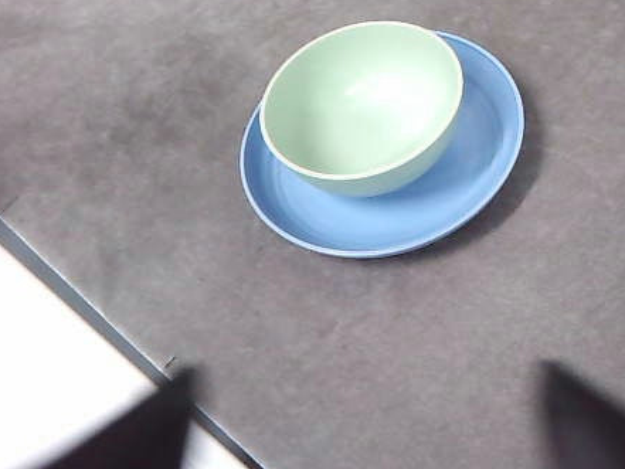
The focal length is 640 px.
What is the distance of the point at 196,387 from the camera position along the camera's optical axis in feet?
0.368

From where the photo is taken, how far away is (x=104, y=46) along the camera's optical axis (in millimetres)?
613

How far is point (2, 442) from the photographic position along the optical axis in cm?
41.8

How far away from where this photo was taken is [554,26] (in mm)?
472

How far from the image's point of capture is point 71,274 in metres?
0.478

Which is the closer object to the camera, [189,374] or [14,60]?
[189,374]

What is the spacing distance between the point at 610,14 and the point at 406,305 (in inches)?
10.86

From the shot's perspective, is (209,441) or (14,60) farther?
(14,60)

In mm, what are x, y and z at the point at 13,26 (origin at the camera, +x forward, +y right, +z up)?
(671, -298, 210)

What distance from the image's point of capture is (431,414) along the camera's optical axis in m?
0.351

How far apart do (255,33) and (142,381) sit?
31.4 cm

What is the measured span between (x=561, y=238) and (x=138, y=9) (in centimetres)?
46.0

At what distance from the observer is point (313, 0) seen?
22.34 inches

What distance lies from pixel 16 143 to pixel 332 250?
0.327 meters

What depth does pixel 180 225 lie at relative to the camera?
18.70 inches

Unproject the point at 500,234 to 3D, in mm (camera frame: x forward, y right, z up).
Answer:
(394, 119, 0)

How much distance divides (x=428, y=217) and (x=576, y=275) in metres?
0.098

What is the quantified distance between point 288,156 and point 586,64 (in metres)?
0.225

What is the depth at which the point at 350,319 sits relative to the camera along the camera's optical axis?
396mm

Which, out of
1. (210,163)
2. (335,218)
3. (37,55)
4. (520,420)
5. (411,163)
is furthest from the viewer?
(37,55)

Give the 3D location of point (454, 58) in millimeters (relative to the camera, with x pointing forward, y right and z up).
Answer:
(402, 91, 113)

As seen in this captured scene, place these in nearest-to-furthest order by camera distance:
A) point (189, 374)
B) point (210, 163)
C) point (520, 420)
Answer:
1. point (520, 420)
2. point (189, 374)
3. point (210, 163)

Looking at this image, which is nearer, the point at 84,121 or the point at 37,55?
the point at 84,121
